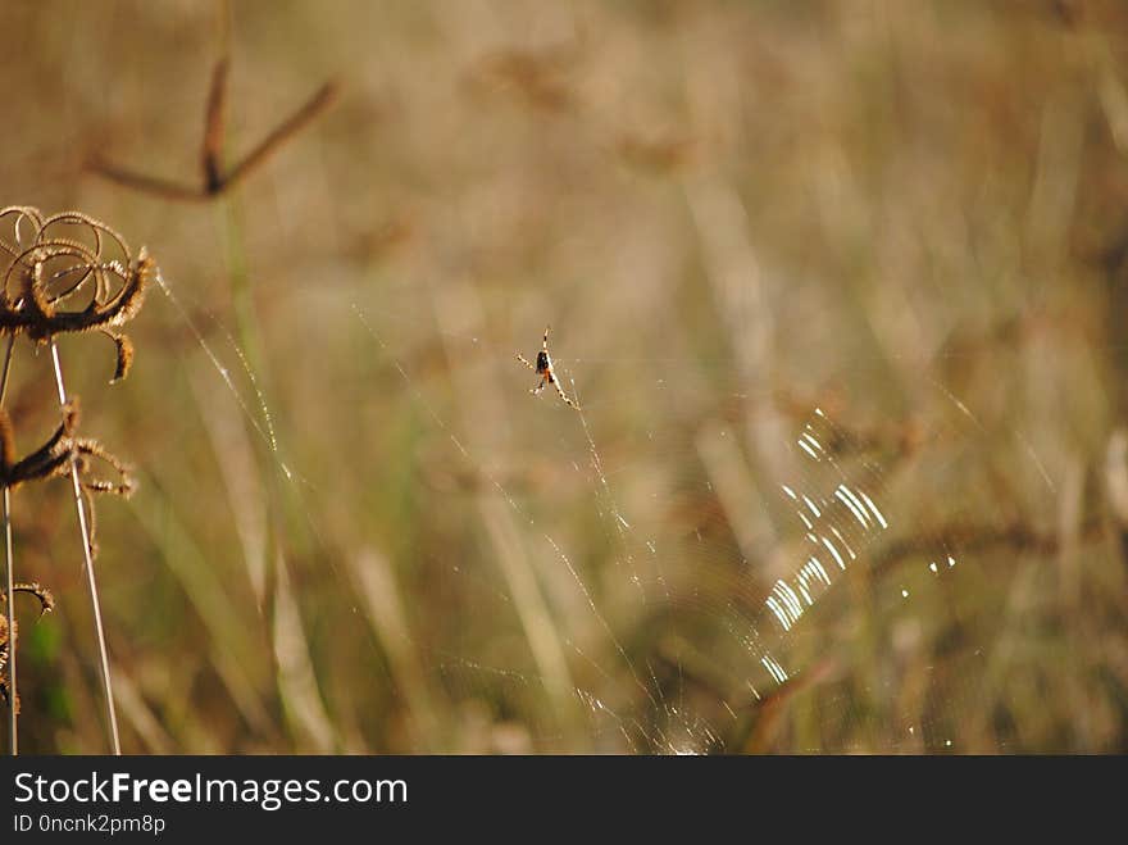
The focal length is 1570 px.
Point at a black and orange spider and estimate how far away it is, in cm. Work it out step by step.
Position in the image: (546, 371)
Edges: (545, 327), (576, 409)
Span in pixels = √((576 − 545)² + (409 − 327)²) = 88 px
Real span ≈ 3.4 cm
Distance from the camera = focal length × real span ÷ span in pixels = 1570 × 3.4 ÷ 88 = 60.7 cm
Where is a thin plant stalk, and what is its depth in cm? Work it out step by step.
Position in the image: (89, 572)
Edges: (54, 341), (119, 753)
Span in pixels = √((119 − 54)² + (753 − 341)²) = 417 px
Real span ≈ 13.1 cm
Distance from the camera = focal length × real span ÷ span in pixels = 1570 × 13.1 ÷ 417 = 49.3 cm
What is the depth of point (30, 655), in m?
0.693
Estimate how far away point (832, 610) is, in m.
0.722
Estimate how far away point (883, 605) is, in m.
0.742
